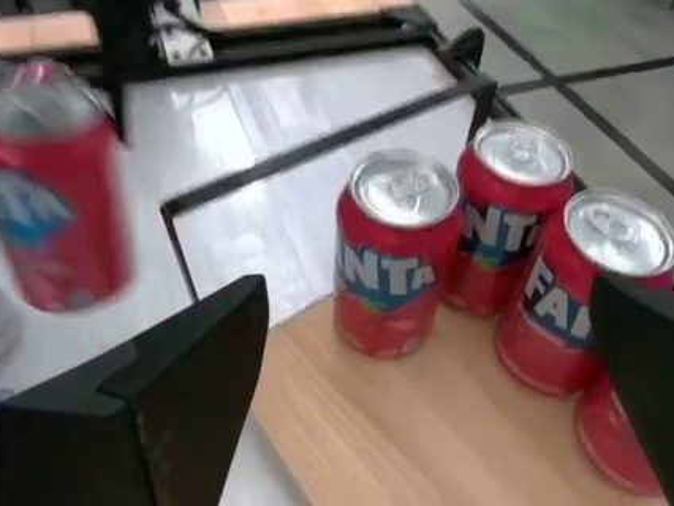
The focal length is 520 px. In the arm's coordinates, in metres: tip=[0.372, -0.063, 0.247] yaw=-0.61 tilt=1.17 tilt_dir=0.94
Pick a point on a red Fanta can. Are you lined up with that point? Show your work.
Red Fanta can: at (397, 207)
Spot straight below the gripper: below the picture
Offset right in the picture ≈ 0.004 m
Offset up in the picture ≈ 0.117 m
Picture right, in the arm's axes = (cos(yaw), sin(yaw)) = (cos(-0.61), sin(-0.61)) = (0.820, -0.573)
Picture up, in the arm's axes = (-sin(yaw), cos(yaw)) = (0.573, 0.820)
Move = offset right · picture right + offset up · picture up = 0.004 · (0.820, -0.573) + 0.117 · (0.573, 0.820) = (0.070, 0.094) m
Target = tip + move = (0.372, -0.063) + (0.070, 0.094) = (0.442, 0.031) m
Length of the move = √(0.070² + 0.094²) = 0.117 m
Lined up (within 0.02 m)? 0.117 ≥ 0.02, so no
